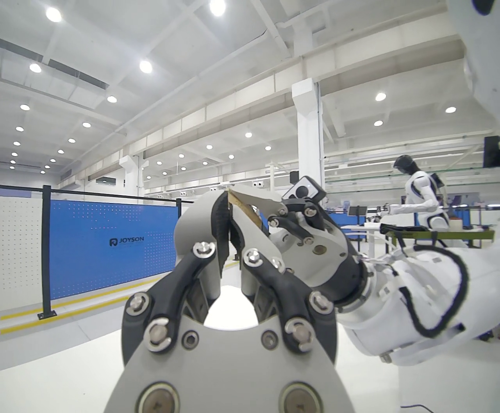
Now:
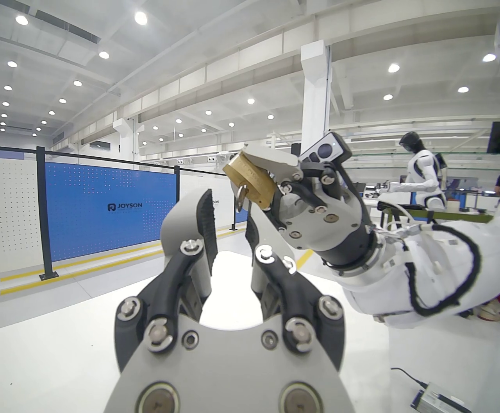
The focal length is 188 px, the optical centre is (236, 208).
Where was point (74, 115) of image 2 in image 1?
[82, 153]
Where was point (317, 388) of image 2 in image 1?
on the gripper
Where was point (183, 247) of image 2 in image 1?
moved
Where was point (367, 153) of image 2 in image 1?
[365, 176]
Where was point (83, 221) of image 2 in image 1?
[85, 256]
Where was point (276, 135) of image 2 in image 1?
[274, 164]
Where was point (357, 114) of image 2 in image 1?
[351, 140]
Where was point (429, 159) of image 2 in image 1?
[425, 179]
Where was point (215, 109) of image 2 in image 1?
[216, 144]
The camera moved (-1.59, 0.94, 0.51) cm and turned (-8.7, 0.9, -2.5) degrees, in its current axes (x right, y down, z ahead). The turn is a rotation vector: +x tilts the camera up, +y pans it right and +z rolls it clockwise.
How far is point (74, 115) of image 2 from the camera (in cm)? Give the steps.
In image 1: (82, 153)
Lens distortion: too large to triangulate
Depth ~ 622.2 cm
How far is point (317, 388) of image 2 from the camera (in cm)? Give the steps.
In image 1: it moves with the camera, so can't triangulate
Depth ~ 5.2 cm
